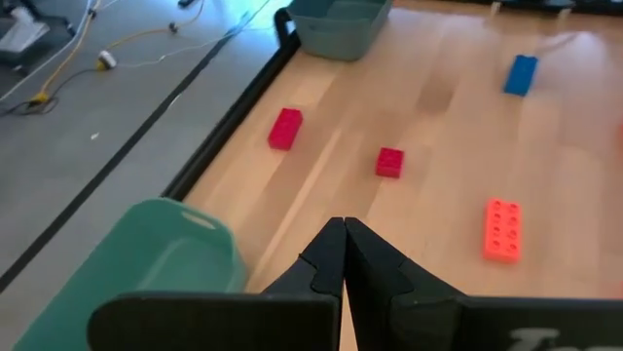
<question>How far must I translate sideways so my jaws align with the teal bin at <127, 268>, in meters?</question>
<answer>About 0.223 meters left.</answer>
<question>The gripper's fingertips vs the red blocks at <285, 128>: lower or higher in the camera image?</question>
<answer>The gripper's fingertips are lower in the camera image.</answer>
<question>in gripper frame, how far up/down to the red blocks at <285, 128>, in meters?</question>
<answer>You'd move 0.033 meters down.</answer>
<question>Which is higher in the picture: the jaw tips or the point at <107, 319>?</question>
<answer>The jaw tips are higher in the picture.</answer>
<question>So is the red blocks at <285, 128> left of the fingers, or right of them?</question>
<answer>The red blocks at <285, 128>? left.</answer>
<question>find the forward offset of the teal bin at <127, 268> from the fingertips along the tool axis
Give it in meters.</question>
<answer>Still 0.201 meters.</answer>
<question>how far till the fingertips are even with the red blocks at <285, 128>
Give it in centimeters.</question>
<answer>About 36.5 centimeters, forward only.</answer>
